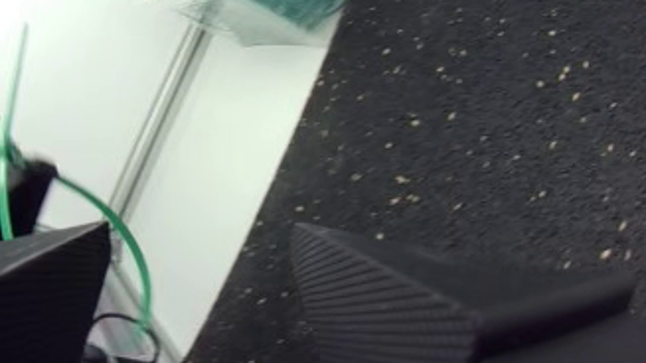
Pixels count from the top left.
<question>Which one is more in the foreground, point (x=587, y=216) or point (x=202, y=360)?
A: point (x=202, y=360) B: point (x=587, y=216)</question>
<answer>B</answer>
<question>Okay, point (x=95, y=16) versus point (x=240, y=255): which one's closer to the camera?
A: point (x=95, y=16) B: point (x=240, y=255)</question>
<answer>B</answer>
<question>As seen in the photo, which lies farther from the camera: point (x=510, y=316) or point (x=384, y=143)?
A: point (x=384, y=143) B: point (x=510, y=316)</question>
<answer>A</answer>
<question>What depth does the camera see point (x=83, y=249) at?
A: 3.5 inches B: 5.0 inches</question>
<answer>A</answer>
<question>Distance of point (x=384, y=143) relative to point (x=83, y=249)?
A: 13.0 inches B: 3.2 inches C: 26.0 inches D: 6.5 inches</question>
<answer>A</answer>
